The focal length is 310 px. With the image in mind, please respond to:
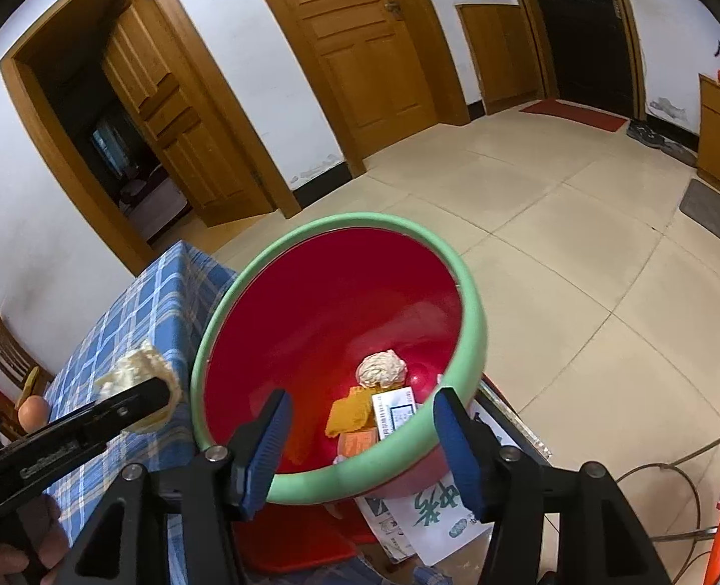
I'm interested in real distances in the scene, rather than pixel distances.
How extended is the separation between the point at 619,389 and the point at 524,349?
273 mm

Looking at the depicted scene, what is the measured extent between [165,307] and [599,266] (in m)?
1.048

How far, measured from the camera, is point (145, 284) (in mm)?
376

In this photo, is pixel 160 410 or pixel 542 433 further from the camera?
pixel 542 433

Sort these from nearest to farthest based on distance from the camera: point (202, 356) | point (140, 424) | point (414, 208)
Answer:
1. point (140, 424)
2. point (202, 356)
3. point (414, 208)

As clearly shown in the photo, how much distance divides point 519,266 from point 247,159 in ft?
4.904

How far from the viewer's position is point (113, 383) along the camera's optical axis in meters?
0.137

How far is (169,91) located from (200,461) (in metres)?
2.046

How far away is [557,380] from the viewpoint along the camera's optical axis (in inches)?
23.06

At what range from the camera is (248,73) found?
114.6 centimetres

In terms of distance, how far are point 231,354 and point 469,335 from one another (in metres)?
0.226

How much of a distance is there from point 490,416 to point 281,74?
1629 mm

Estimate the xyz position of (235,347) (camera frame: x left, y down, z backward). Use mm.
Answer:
(125, 54, -288)

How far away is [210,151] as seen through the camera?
1586 millimetres

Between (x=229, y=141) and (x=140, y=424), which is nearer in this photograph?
(x=140, y=424)

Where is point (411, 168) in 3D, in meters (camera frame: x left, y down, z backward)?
(-0.277, -0.673, -1.558)

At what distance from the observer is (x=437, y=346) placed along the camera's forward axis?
0.357m

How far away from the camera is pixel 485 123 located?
1749mm

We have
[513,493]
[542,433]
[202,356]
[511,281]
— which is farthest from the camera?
[511,281]

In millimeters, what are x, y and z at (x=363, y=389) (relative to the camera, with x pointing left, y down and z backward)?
(-5, 136, -419)

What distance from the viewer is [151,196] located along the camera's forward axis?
2657 millimetres

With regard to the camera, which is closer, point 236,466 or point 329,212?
point 236,466

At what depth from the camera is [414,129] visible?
1.931m
